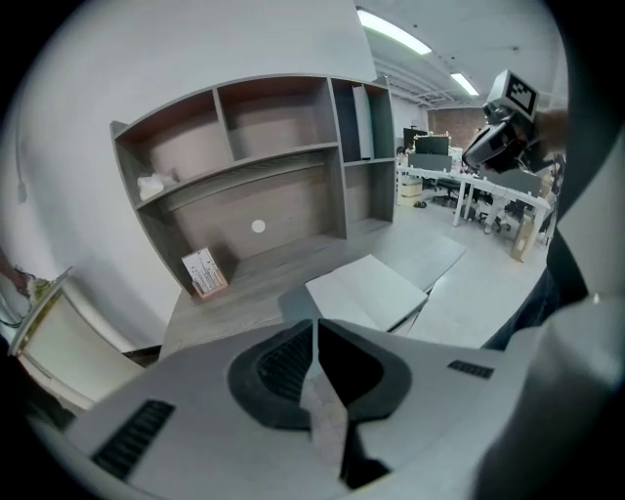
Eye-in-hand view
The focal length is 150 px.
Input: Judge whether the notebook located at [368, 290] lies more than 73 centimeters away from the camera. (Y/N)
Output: N.
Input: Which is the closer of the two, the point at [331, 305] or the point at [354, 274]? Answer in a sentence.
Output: The point at [331, 305] is nearer.
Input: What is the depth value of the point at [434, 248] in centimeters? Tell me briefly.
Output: Estimated at 42.4 centimeters.
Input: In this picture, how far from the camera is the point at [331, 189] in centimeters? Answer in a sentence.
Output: It's roughly 53.6 centimeters from the lens.
